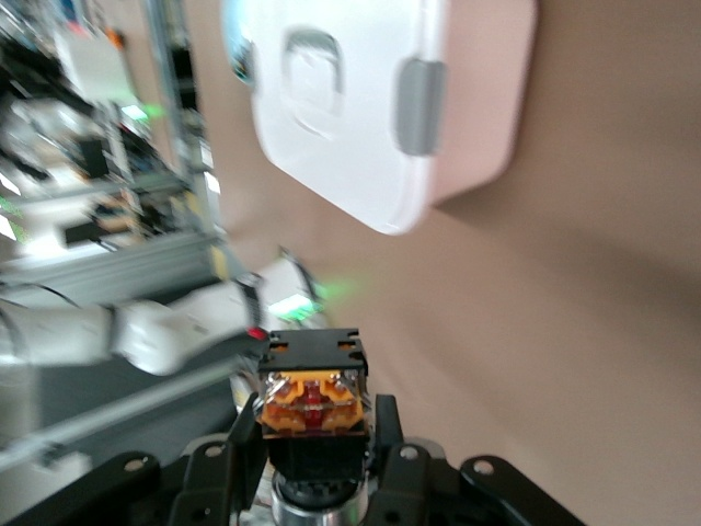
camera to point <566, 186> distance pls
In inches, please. The depth is 15.1 inches.
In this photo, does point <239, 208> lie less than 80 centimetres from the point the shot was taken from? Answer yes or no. No
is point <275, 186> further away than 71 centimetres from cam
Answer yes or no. Yes
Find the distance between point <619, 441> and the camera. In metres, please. It's roughly 0.409 metres from the lens.
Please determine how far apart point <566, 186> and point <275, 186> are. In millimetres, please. About 733 millimetres apart.
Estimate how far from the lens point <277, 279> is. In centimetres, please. Estimated at 98.9 centimetres.
